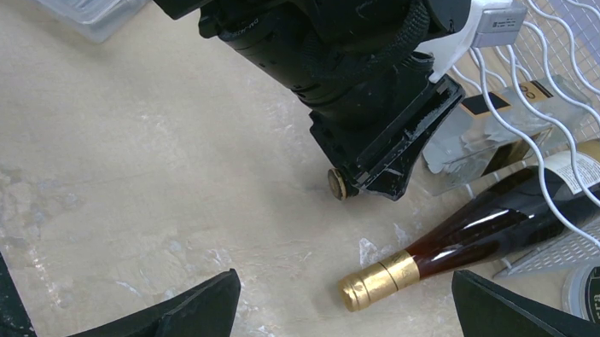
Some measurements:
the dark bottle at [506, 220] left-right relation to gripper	right
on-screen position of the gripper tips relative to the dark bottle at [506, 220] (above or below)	below
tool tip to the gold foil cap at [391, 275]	16 cm
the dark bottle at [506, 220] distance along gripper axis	13 cm
